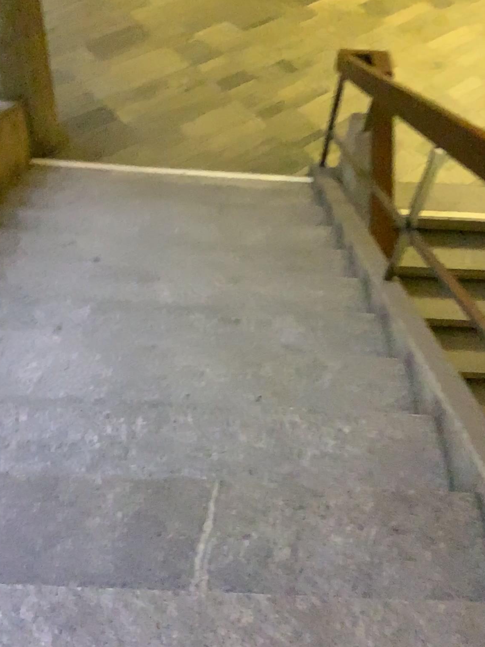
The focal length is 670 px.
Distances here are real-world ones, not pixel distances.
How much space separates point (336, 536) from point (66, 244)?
209 cm

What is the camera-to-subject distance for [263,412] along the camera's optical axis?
217 cm

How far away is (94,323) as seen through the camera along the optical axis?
256cm

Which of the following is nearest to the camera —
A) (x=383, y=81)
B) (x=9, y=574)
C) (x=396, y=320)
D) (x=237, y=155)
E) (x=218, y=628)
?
(x=218, y=628)

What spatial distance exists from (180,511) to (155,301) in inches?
48.0

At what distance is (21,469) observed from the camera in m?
1.80

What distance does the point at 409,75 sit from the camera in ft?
15.0

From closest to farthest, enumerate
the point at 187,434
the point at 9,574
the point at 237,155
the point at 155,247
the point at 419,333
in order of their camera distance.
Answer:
the point at 9,574 < the point at 187,434 < the point at 419,333 < the point at 155,247 < the point at 237,155

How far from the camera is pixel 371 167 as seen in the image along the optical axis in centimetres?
391

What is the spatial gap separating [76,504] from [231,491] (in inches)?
15.8

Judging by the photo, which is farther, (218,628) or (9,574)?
(9,574)

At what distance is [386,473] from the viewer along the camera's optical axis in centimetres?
196

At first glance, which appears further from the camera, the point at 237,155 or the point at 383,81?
the point at 237,155

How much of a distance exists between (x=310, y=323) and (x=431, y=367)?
0.59m

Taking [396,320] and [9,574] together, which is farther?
[396,320]

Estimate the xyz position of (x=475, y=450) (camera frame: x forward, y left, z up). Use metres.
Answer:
(1.92, -0.65, -0.35)

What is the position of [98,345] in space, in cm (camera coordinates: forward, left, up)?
(241, 52, -8)

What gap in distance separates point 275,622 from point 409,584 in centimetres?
39

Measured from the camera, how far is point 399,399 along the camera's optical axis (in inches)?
91.2

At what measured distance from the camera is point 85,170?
438 centimetres

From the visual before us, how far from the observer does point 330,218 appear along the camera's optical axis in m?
3.89

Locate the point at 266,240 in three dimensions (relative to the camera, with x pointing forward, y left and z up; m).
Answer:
(3.54, -0.13, 0.44)

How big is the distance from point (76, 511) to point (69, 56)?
3.67m
